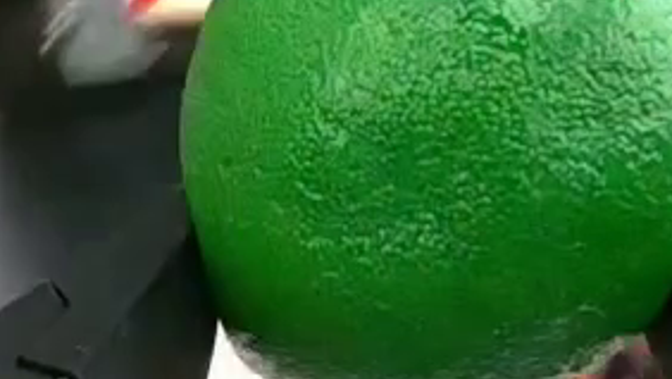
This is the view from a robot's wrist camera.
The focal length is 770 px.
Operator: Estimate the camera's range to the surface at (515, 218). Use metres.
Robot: Approximately 0.074 metres.
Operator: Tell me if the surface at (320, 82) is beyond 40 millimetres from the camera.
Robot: Yes.
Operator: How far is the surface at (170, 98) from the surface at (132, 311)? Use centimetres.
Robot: Approximately 44.4 centimetres.
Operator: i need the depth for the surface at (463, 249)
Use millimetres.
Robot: Approximately 75 millimetres.
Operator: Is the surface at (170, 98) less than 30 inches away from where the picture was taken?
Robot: Yes.
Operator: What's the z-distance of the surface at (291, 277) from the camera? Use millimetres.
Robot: Approximately 81 millimetres.
